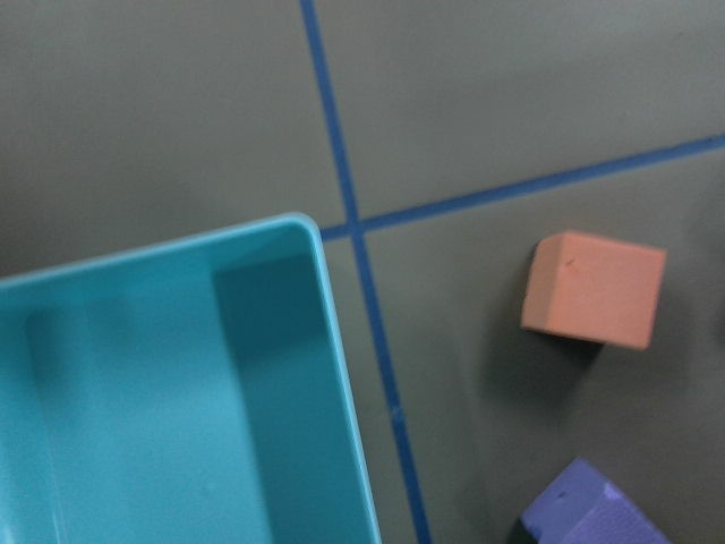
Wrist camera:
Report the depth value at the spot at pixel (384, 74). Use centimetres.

41.0 centimeters.

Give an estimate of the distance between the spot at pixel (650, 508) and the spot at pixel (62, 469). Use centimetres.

43.3 centimeters.

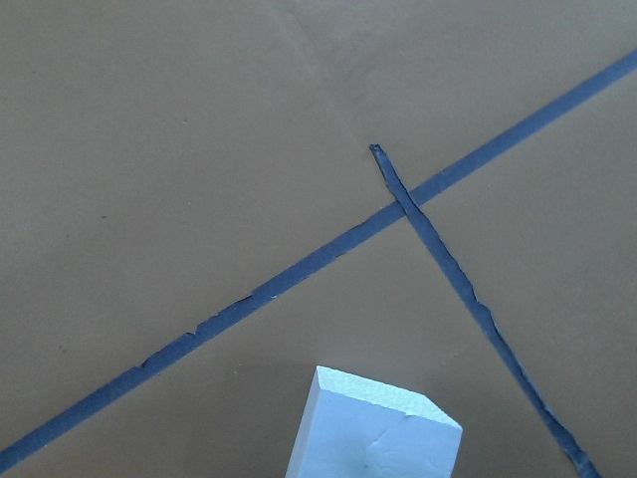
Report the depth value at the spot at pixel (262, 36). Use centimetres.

25.4 centimeters.

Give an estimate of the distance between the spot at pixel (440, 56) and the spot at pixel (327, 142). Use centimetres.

8.0 centimeters.

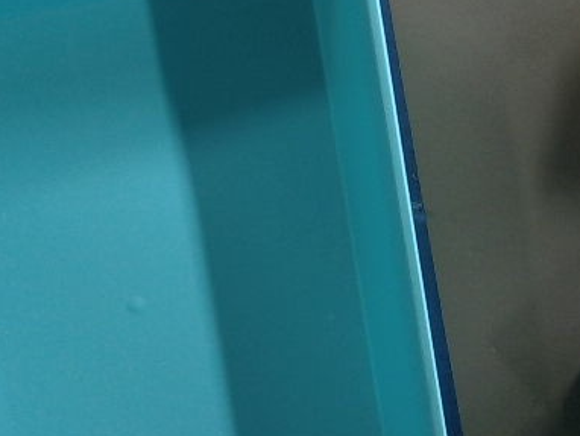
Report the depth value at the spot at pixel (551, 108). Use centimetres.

34.3 centimeters.

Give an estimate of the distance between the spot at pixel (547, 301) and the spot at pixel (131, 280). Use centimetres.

20.1 centimeters.

